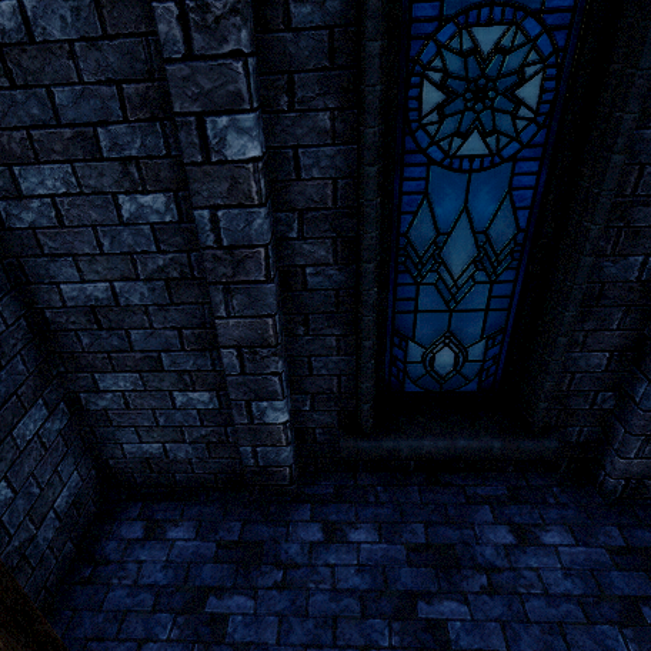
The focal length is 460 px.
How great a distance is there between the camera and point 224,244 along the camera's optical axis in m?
2.75

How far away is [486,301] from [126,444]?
10.3 ft

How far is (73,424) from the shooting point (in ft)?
11.6

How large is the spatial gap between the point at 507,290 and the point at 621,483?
6.24 feet

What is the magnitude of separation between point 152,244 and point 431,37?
79.1 inches

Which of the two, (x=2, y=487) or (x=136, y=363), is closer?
(x=2, y=487)

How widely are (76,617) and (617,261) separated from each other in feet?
14.6

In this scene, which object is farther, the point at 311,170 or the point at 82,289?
the point at 82,289

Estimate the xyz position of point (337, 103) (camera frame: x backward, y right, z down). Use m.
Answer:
(-2.60, 0.06, -1.23)

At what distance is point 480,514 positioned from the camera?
3782 millimetres

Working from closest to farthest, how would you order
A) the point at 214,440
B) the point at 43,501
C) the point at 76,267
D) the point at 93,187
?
the point at 93,187 < the point at 76,267 < the point at 43,501 < the point at 214,440

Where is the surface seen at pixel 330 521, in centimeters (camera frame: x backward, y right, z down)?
(-375, 3, 164)

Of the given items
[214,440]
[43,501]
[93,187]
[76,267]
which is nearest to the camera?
[93,187]

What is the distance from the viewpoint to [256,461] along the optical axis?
147 inches

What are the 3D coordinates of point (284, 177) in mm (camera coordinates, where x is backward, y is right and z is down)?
(-2810, -257, -893)

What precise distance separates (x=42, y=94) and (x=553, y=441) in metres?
4.17

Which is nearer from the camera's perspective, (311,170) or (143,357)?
(311,170)

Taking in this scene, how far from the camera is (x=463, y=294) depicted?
3.48m

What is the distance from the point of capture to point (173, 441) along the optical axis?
373 cm

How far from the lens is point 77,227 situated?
2770 mm

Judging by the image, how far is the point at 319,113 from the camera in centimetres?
262

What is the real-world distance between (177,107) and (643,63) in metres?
2.34

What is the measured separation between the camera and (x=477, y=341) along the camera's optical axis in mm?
3696
